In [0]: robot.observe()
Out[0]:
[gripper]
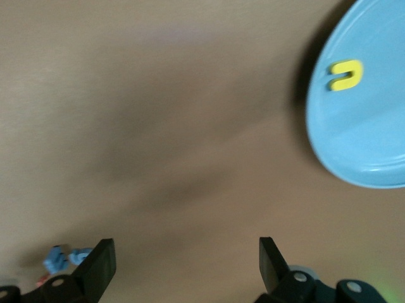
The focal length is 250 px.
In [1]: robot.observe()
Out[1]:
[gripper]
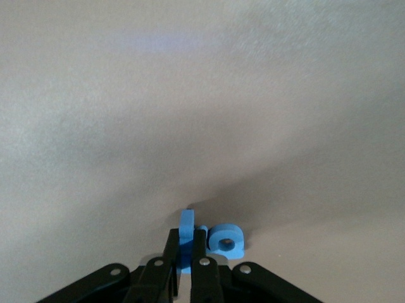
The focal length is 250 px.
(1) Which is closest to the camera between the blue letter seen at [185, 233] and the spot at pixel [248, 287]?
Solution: spot at pixel [248, 287]
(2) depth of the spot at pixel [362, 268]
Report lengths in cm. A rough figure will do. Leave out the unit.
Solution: 17
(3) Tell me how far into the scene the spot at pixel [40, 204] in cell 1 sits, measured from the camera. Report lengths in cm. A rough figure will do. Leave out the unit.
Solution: 17
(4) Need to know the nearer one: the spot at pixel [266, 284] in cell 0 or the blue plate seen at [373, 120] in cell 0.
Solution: spot at pixel [266, 284] in cell 0
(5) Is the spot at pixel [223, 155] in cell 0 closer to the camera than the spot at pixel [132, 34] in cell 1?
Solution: No
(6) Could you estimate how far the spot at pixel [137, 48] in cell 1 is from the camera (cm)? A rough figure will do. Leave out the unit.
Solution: 14
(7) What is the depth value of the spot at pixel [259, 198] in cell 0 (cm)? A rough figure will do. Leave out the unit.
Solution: 28
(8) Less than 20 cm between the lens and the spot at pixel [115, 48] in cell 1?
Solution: Yes
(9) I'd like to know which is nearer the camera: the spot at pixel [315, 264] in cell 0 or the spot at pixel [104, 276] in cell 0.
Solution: spot at pixel [104, 276] in cell 0
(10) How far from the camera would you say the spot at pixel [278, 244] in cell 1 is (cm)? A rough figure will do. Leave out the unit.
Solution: 17
